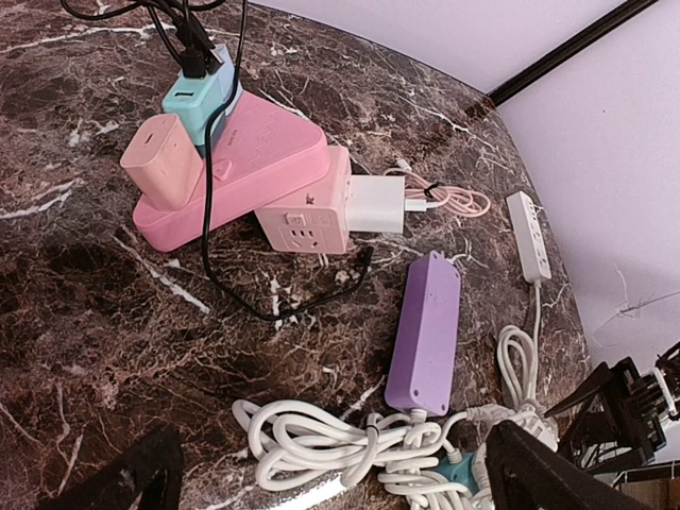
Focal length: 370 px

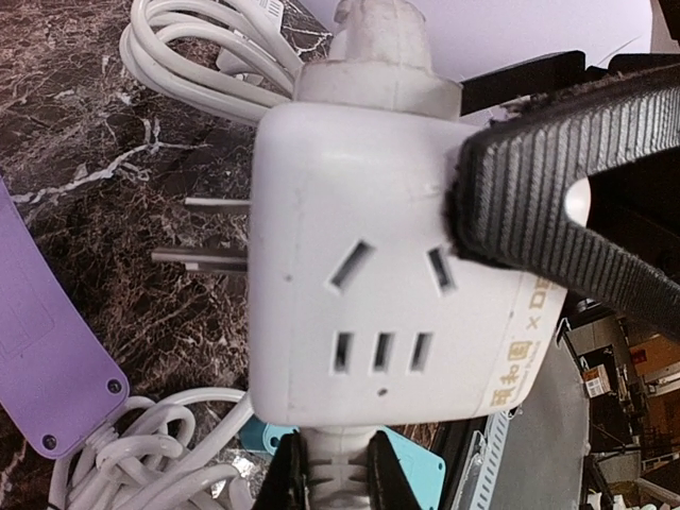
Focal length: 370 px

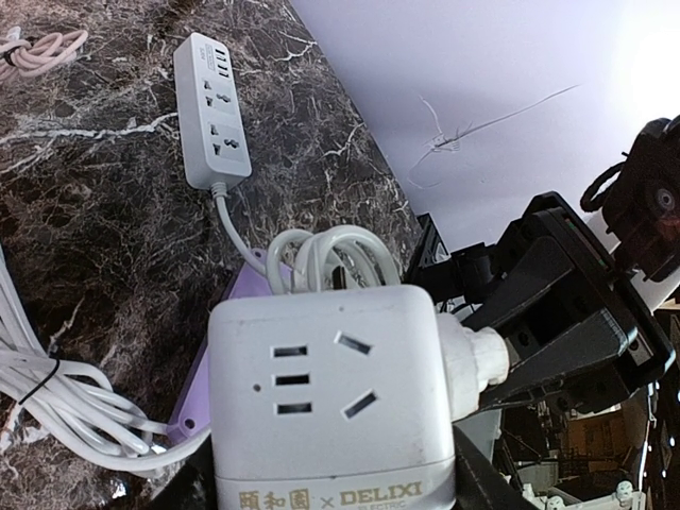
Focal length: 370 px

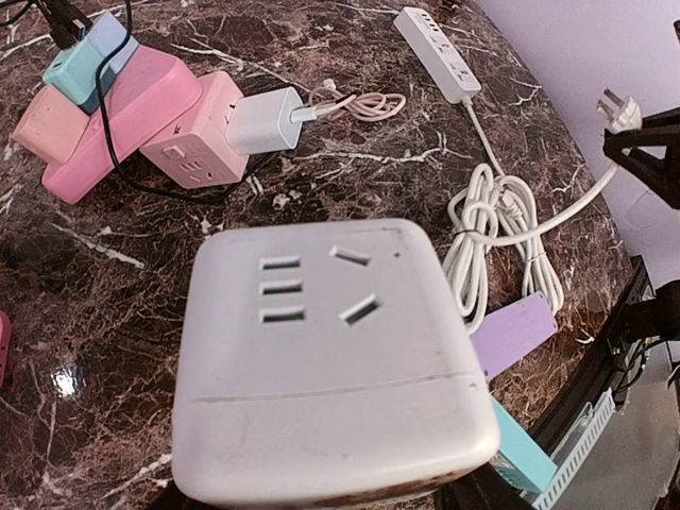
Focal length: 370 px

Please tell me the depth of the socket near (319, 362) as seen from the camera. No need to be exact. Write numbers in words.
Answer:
Six centimetres.
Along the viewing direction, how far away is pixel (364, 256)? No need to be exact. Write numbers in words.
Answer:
Seven centimetres.
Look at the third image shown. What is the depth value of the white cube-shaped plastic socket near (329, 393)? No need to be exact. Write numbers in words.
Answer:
Seven centimetres.
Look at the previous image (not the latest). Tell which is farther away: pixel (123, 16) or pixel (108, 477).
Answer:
Pixel (123, 16).
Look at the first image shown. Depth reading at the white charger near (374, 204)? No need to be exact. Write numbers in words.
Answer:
Twenty-six centimetres.
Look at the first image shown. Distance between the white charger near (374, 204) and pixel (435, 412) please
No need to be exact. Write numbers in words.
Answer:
Seventeen centimetres.
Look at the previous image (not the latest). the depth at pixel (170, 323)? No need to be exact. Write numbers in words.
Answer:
Twenty-three centimetres.
